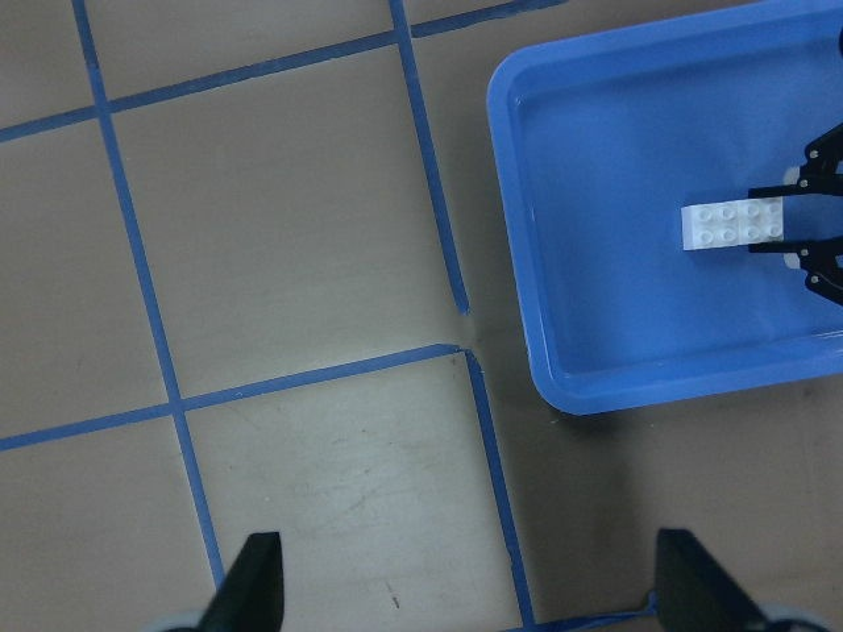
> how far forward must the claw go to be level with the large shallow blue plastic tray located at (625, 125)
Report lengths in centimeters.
31.4 cm
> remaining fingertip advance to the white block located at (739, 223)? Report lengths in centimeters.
28.9 cm
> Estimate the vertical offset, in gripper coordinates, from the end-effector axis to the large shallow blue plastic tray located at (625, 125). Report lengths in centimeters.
up: 16.9 cm
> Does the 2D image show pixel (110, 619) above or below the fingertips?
below
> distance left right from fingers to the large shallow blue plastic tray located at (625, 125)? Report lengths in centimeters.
right: 13.7 cm
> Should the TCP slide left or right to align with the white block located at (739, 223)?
right
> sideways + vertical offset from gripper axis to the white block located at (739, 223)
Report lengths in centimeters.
right: 21.4 cm and up: 9.6 cm
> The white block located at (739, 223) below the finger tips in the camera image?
no
